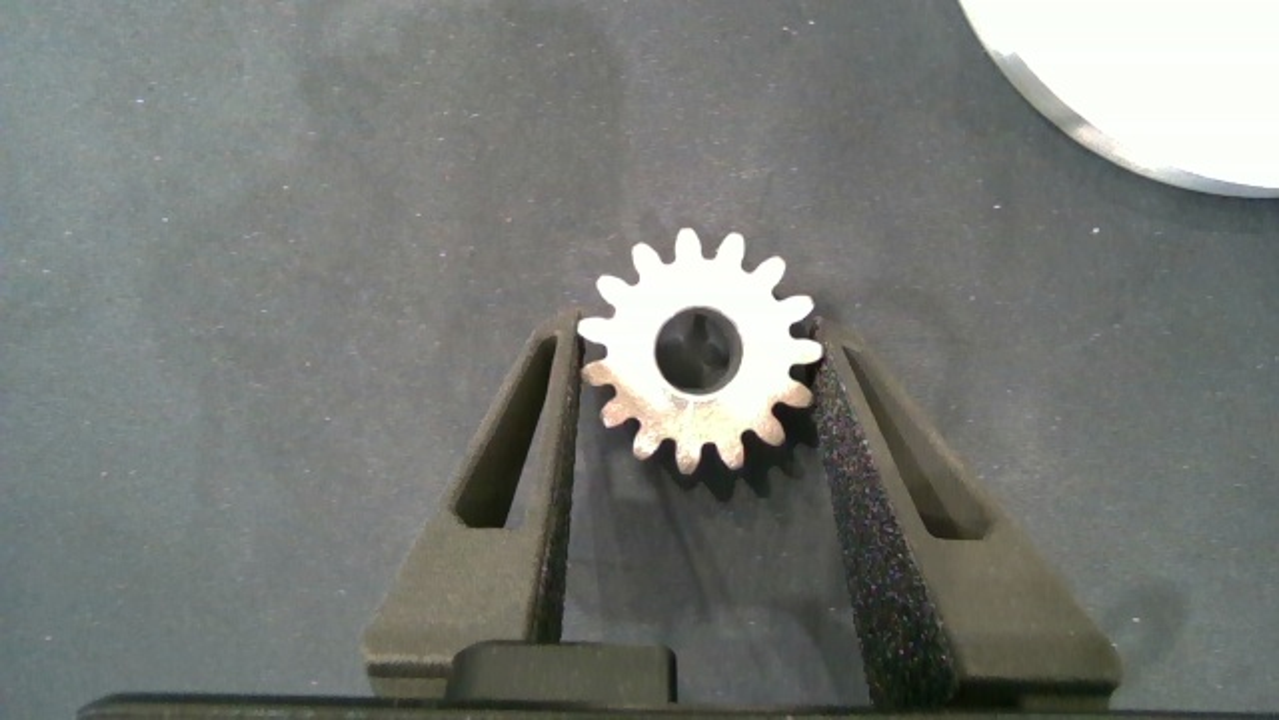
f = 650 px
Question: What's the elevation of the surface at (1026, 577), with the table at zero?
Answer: 6.6 centimetres.

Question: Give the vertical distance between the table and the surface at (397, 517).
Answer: 0.0 centimetres.

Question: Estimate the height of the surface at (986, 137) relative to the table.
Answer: 0.0 centimetres.

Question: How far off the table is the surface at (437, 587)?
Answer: 6.9 centimetres.

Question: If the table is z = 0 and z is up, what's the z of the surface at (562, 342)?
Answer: 2.8 centimetres.

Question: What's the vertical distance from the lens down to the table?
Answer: 13.7 centimetres.

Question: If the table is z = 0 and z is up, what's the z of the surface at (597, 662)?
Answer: 7.7 centimetres.

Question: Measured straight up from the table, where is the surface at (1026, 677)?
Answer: 7.5 centimetres.

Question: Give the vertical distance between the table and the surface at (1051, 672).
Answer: 7.5 centimetres.

